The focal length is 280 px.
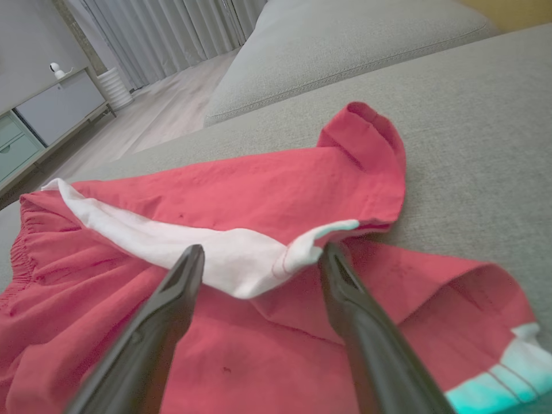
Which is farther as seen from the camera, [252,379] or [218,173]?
[218,173]

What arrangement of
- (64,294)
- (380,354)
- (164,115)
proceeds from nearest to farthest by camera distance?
(380,354) → (64,294) → (164,115)

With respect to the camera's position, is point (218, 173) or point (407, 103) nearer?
point (218, 173)

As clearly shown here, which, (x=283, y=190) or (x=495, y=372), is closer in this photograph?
(x=495, y=372)

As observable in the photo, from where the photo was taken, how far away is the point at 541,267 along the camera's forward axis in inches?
4.49

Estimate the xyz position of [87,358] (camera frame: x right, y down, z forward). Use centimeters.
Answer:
(-9.1, 7.3, 12.4)

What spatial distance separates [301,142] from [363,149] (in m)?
0.077

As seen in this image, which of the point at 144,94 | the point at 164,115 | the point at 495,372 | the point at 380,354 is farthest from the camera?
the point at 144,94

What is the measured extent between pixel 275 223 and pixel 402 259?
2.32 inches

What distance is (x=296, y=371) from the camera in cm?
10.4

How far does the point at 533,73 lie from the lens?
22.1cm

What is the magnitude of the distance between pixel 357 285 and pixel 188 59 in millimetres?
3987

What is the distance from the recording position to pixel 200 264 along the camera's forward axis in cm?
9.7

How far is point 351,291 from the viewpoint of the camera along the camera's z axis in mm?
82

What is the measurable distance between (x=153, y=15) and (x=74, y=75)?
133.9 cm

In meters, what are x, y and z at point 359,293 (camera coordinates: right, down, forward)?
(0.024, 0.025, 0.081)

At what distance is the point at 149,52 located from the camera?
3450 millimetres

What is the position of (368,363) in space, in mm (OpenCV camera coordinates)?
(21, 36, 63)

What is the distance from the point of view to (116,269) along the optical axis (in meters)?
0.159

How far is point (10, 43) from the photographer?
224.7cm

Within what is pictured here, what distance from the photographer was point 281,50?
0.629 meters

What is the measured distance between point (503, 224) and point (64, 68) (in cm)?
365.0

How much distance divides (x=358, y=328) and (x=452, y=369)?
2.05 inches
